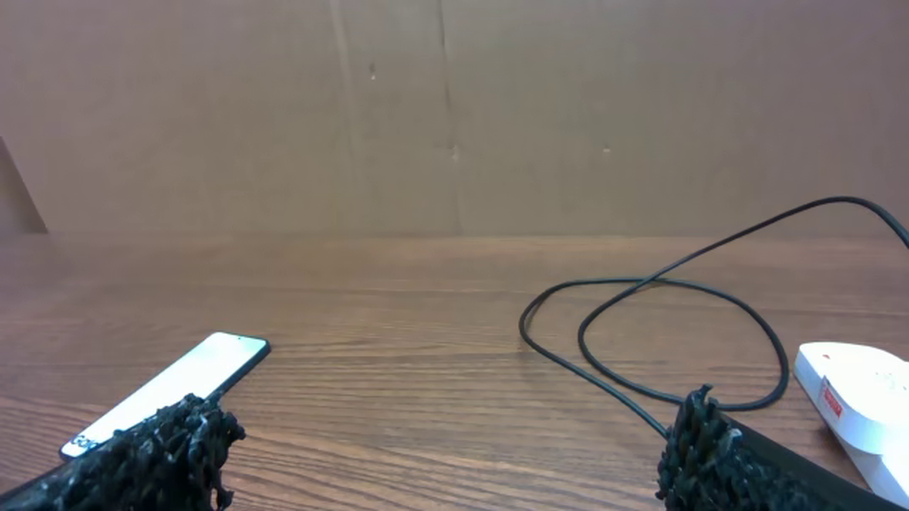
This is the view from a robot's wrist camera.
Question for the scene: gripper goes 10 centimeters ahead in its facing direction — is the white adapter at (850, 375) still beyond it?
Yes.
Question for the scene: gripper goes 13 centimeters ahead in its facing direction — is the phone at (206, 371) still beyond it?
Yes.
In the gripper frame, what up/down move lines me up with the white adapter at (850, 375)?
Down 12.0 centimeters.
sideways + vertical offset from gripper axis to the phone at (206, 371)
Left 22.2 centimeters and down 19.8 centimeters.
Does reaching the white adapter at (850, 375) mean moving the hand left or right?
Right.
